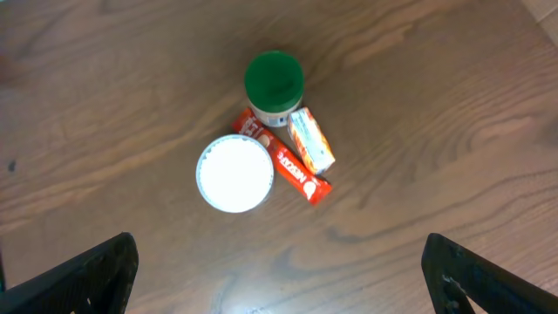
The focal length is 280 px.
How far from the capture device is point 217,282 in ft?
1.15

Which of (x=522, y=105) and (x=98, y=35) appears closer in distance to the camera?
(x=522, y=105)

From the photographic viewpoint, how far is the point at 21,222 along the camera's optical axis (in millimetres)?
374

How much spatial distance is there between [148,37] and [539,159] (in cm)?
56.2

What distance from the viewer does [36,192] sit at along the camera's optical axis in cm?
38.1

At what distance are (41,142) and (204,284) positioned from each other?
30.3 cm

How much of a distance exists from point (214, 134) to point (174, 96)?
81 millimetres

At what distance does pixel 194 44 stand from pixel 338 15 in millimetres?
215

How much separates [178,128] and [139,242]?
0.16 meters

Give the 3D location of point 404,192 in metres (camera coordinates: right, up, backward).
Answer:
(0.164, -0.047, -0.360)

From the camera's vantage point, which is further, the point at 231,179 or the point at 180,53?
the point at 180,53

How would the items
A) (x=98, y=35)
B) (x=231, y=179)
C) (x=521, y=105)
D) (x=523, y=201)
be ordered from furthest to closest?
1. (x=98, y=35)
2. (x=521, y=105)
3. (x=523, y=201)
4. (x=231, y=179)

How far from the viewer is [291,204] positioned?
36.3 cm

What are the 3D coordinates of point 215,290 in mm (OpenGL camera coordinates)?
(-75, -166, -348)

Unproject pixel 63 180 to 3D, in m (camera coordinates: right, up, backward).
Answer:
(-0.291, -0.034, -0.382)

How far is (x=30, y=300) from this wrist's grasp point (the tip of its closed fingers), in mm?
63

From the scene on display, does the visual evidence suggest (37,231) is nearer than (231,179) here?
No

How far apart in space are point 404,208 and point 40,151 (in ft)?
1.63

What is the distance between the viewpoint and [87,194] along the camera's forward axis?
377mm

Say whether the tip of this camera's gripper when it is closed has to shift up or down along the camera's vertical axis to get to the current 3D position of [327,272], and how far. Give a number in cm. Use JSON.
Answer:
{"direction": "down", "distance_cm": 10.8}

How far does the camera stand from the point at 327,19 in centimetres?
41.1

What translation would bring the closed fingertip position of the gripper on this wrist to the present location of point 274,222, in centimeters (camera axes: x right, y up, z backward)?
(-0.3, -5.0, -26.5)

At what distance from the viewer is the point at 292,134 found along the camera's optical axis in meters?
0.34

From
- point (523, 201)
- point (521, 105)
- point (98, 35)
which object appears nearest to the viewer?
point (523, 201)

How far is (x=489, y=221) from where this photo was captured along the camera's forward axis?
0.35 m

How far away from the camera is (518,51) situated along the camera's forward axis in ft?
1.28

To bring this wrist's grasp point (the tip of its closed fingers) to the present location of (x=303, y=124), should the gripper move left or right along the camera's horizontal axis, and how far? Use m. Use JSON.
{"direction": "right", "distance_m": 0.032}
